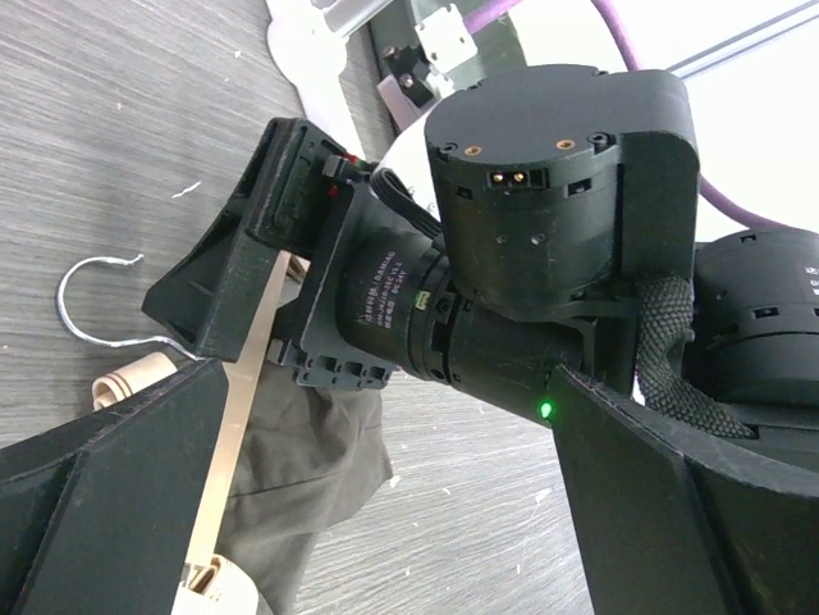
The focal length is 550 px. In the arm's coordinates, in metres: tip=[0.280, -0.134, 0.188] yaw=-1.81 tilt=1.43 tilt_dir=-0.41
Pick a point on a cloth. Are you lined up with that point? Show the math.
Cloth: at (311, 470)
Going straight down, the gripper lands at: (93, 464)
Gap right in the image ≈ 0.118 m
Gap up in the image ≈ 0.013 m
Image right, in the arm's axes = (cos(yaw), sin(yaw)) = (cos(-1.81), sin(-1.81)) = (-0.237, -0.972)
Image up, in the arm's axes = (-sin(yaw), cos(yaw)) = (0.972, -0.237)
Move = gap right * image right + gap up * image up = 0.118 * (-0.237, -0.972) + 0.013 * (0.972, -0.237) = (-0.015, -0.118) m
Goal = tip + move = (0.280, -0.134) + (-0.015, -0.118) = (0.265, -0.252) m
Distance to move = sqrt((-0.015)^2 + (-0.118)^2) = 0.119 m
Lined up (within 0.02 m)? 0.119 >= 0.02, so no
